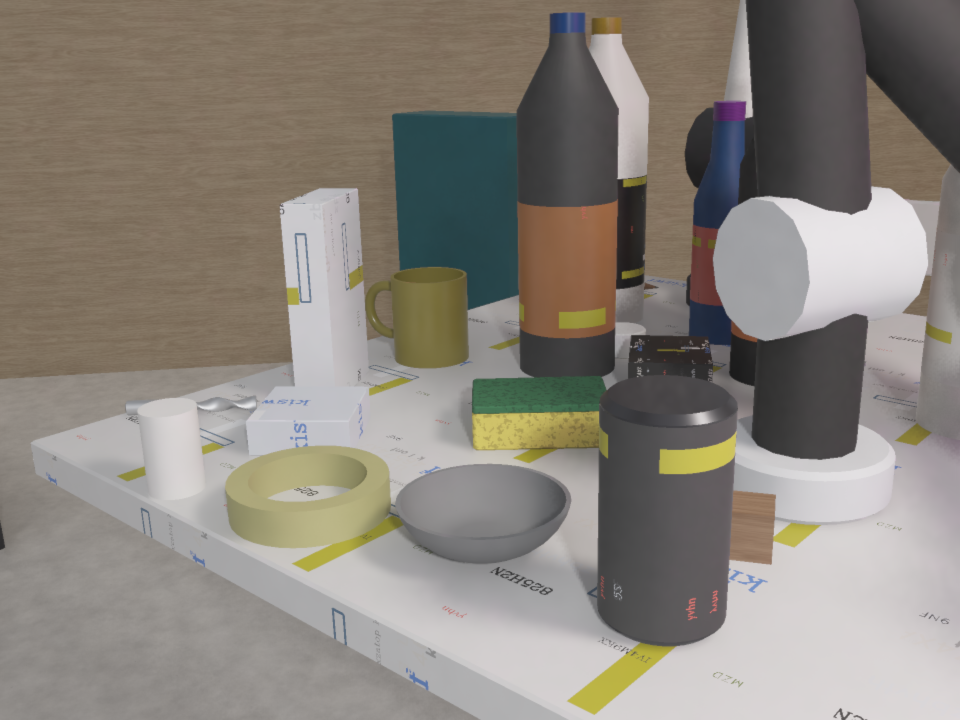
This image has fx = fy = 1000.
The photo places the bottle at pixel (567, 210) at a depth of 33.1 in.
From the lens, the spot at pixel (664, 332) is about 40.5 in away.
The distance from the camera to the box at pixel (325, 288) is 31.9 in.
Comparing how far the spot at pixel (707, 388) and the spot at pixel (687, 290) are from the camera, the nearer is the spot at pixel (707, 388).
